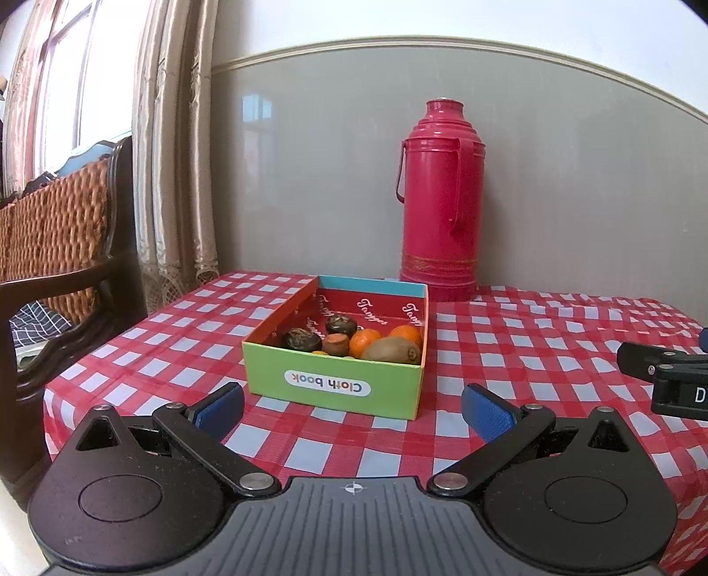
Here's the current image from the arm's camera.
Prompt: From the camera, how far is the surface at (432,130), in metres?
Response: 0.50

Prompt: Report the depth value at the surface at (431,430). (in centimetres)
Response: 28

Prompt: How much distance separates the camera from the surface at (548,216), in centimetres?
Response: 62

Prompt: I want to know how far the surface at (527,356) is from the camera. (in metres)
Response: 0.40

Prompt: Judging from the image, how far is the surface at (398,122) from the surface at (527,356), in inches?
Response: 21

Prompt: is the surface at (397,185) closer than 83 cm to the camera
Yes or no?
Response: Yes

